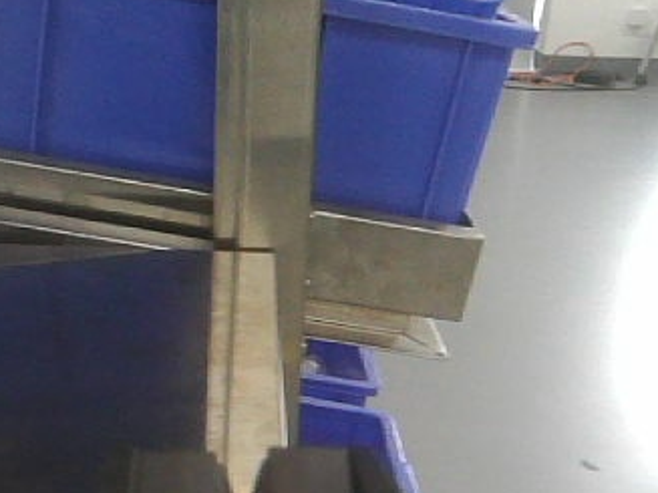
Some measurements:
Question: For my depth test, please say which of point (618,254) and point (41,214) is the farther object.
Answer: Point (618,254)

Question: Pick the farther one: point (7,192) or point (528,343).
Answer: Point (528,343)

Question: How much more distant than point (95,182) is point (598,471)?
Answer: 1182 mm

Question: What's the depth to point (17,15)?
Answer: 666 mm

Question: How far do you reckon point (598,471) is from point (7,192)?
Answer: 1451 mm

Question: How far do you reckon point (41,214) is from point (528,343)?
Answer: 1828 mm

